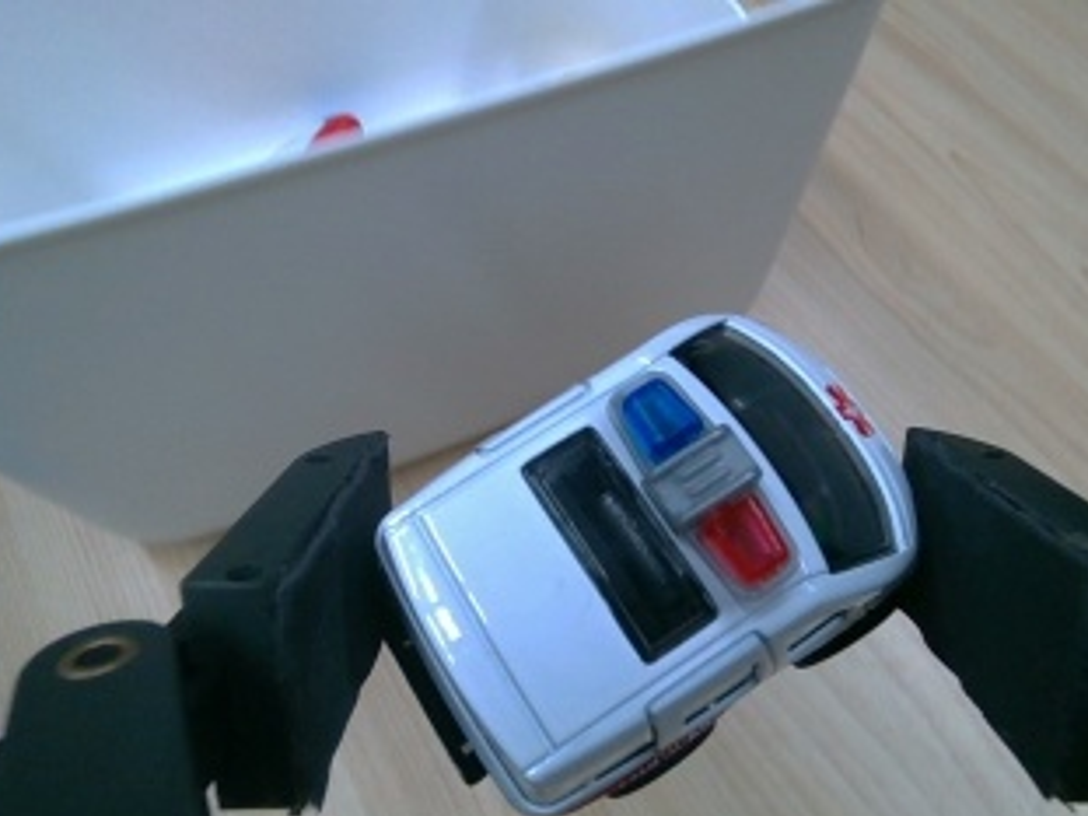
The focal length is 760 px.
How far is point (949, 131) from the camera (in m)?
0.344
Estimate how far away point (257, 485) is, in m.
0.228
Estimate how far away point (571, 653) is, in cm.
7.5
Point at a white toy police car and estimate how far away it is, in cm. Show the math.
Pixel: (641, 565)
Edges: (438, 686), (867, 420)
Apparent span = √((867 - 438)² + (686 - 420)²) = 505 px
Actual span ≈ 5.4 cm
Distance = focal length × actual span / apparent span = 760 × 5.4 / 505 = 8.1 cm
